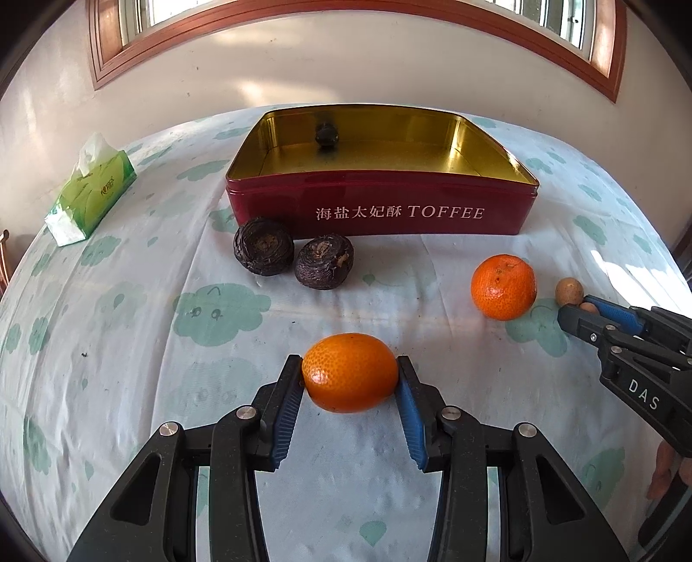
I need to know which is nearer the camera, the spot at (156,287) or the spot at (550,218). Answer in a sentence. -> In this photo, of the spot at (156,287) and the spot at (550,218), the one closer to the camera is the spot at (156,287).
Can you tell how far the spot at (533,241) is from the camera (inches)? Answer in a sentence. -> The spot at (533,241) has a depth from the camera of 7.4 inches.
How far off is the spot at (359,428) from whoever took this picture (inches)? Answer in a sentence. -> From the lens, the spot at (359,428) is about 4.4 inches away.
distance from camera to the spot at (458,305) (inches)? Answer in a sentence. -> Along the camera's viewing axis, the spot at (458,305) is 5.9 inches out.
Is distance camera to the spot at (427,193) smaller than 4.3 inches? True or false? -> False
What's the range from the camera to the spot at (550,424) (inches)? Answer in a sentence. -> The camera is separated from the spot at (550,424) by 4.1 inches.
